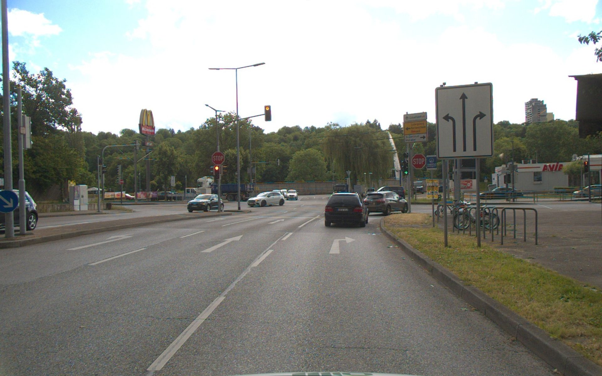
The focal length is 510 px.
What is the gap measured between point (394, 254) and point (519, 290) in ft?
17.0

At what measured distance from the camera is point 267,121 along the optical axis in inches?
1365

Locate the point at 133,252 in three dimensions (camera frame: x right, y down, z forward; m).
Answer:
(-4.13, 1.54, 12.10)

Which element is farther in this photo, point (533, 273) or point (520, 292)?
point (533, 273)

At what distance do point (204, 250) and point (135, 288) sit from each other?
484 cm

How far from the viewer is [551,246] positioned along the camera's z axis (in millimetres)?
12045

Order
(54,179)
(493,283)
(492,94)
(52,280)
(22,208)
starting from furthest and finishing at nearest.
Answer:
(54,179), (22,208), (492,94), (52,280), (493,283)

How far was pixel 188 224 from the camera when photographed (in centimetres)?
2254

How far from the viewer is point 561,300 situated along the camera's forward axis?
6.10 m

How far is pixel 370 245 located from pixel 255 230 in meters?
6.50

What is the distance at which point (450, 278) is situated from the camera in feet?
26.7

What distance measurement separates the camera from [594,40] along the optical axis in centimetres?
620

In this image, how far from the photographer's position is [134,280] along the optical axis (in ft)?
27.4

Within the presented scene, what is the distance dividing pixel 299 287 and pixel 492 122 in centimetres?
623

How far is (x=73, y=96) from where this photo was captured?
38.7m

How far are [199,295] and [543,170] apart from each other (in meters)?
80.7

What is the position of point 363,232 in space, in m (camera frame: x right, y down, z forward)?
(2.17, 1.70, 19.08)

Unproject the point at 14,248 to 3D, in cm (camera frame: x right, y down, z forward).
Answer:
(-747, 155, 1299)

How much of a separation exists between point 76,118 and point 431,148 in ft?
116

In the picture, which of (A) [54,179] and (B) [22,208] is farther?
(A) [54,179]

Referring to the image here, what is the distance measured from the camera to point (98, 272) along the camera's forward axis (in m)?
9.39

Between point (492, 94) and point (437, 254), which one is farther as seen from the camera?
point (492, 94)

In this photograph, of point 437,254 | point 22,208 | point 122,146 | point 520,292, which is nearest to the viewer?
point 520,292
